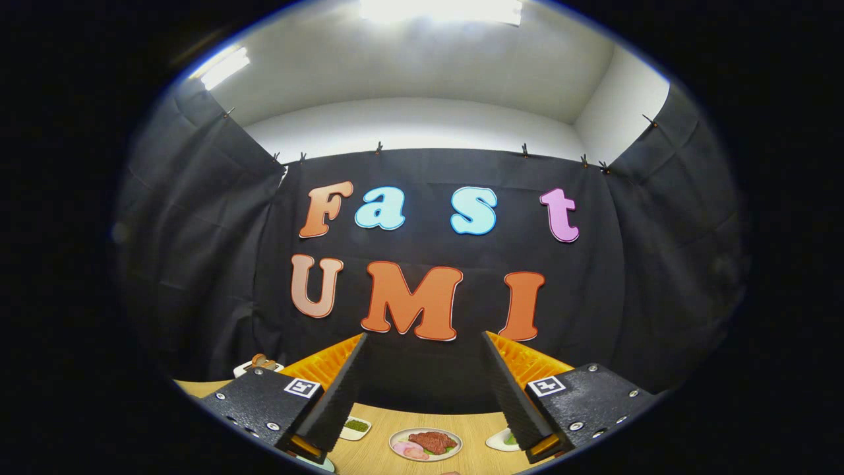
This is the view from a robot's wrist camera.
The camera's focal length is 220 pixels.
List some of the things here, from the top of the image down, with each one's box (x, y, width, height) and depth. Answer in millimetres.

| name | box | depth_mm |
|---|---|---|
| orange letter | [299, 181, 54, 57] | 938 |
| light blue letter | [450, 187, 47, 48] | 837 |
| light blue letter | [355, 187, 50, 43] | 880 |
| purple letter | [540, 188, 39, 54] | 805 |
| orange letter | [291, 254, 53, 64] | 853 |
| orange letter | [361, 261, 102, 80] | 748 |
| orange letter | [498, 272, 47, 69] | 727 |

